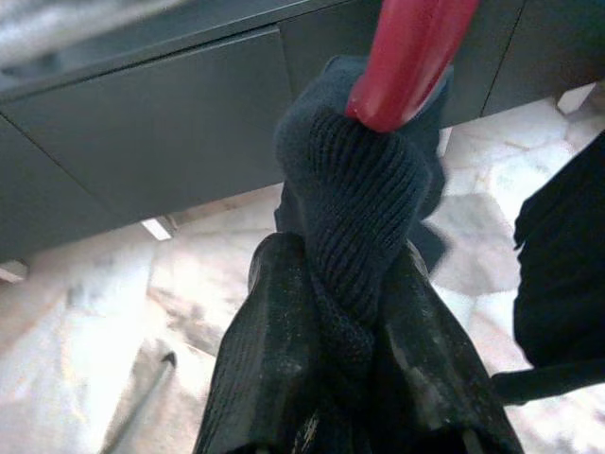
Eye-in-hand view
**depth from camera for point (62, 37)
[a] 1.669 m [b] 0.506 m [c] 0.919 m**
b

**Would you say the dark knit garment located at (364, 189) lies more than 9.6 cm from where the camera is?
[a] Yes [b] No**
b

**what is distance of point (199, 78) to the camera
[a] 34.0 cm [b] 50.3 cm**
b

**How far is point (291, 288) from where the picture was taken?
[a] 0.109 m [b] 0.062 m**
b

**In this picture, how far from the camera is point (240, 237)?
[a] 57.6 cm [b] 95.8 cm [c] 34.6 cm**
b

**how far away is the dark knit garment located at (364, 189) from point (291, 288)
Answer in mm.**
20 mm.

